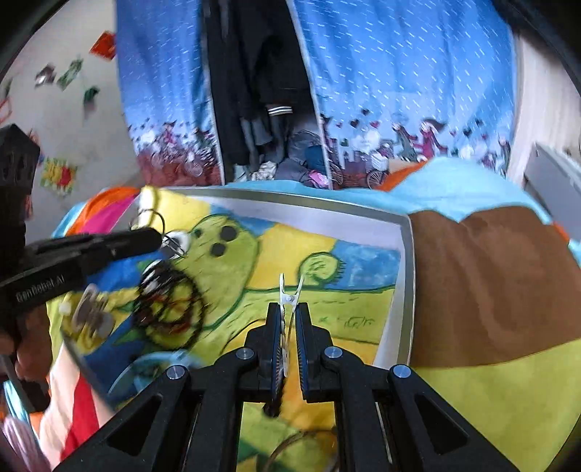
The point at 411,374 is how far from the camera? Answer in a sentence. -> It's about 62 mm away.
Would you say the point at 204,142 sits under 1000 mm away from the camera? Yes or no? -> Yes.
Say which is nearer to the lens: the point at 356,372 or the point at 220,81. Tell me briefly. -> The point at 356,372, it seems.
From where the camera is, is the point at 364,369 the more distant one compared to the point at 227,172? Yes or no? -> No.
